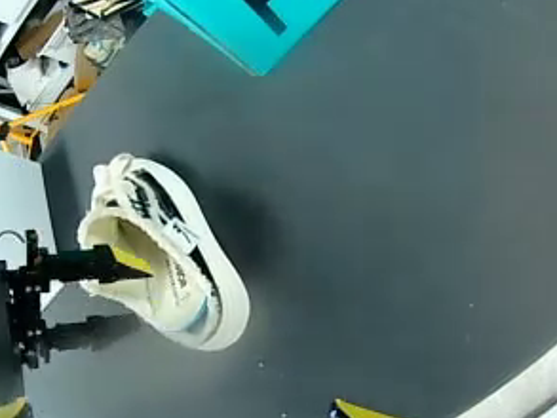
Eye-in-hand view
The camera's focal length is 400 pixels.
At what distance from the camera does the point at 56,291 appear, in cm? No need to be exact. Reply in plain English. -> Close to 52 cm.
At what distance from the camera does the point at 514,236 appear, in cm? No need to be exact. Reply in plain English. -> Close to 26 cm.
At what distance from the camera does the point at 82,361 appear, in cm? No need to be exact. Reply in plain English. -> Close to 45 cm.
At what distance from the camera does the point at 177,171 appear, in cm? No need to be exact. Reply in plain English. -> Close to 45 cm.
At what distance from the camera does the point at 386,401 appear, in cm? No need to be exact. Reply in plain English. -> Close to 27 cm.
